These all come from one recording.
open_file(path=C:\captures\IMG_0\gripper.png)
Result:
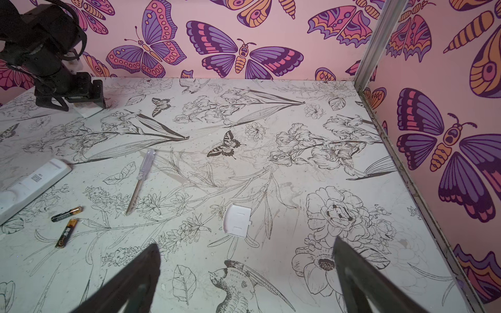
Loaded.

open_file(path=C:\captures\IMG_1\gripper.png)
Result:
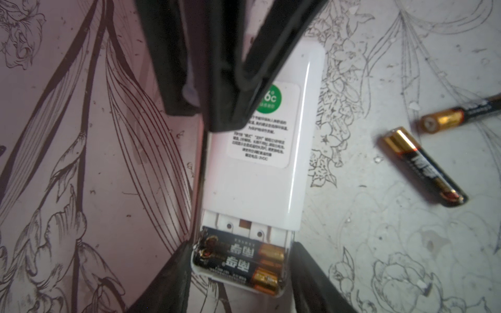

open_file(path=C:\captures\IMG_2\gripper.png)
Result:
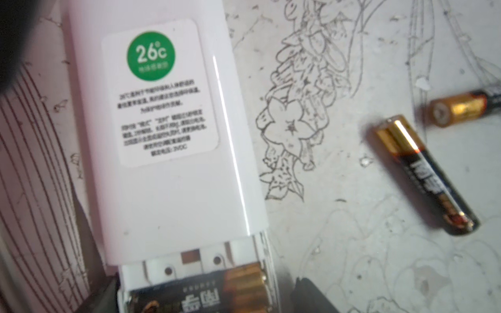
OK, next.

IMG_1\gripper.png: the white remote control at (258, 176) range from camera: 8.8 centimetres
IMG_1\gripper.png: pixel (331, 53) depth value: 11.3 centimetres
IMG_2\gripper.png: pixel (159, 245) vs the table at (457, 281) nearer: Pixel (159, 245)
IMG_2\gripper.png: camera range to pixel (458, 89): 11.8 centimetres
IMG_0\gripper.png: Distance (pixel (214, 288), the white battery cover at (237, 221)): 9.3 centimetres
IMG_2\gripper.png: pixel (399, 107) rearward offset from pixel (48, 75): 2.1 centimetres
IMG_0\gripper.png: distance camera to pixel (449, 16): 32.8 centimetres
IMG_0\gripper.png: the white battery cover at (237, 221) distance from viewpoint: 30.4 centimetres
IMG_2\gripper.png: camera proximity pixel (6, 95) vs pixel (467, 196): Pixel (6, 95)
